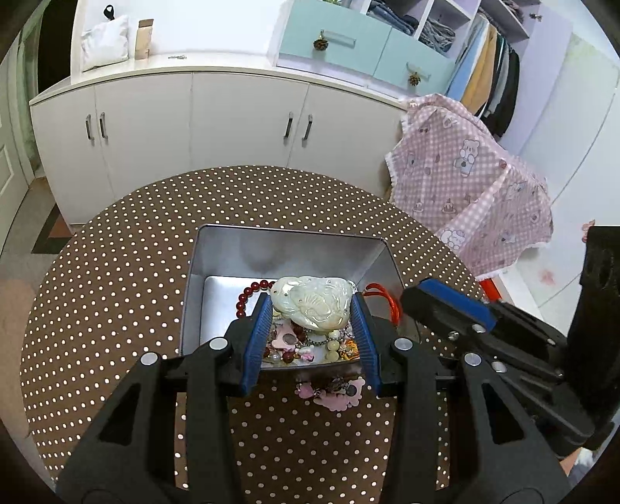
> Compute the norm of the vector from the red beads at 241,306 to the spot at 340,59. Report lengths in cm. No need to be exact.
I get 86 cm.
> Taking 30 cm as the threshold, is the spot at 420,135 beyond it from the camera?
Yes.
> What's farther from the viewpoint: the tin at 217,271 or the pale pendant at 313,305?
The tin, it's more distant.
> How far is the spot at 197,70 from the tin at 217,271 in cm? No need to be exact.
~68 cm
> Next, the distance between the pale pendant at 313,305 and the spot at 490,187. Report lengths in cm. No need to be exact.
They're about 69 cm apart.
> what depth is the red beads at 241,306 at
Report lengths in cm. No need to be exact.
About 18 cm.
